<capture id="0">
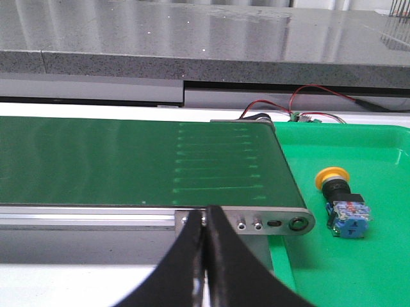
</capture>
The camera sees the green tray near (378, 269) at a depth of 29.2 centimeters.
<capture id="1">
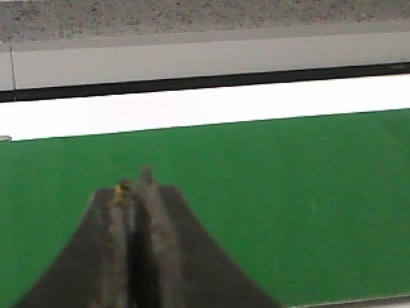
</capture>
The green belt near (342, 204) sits 33.3 centimeters from the camera.
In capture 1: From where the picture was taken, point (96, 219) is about 10.5 centimeters away.
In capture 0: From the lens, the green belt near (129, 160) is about 31.1 centimeters away.
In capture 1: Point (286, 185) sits 34.5 centimeters from the camera.
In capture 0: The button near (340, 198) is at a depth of 33.2 centimeters.
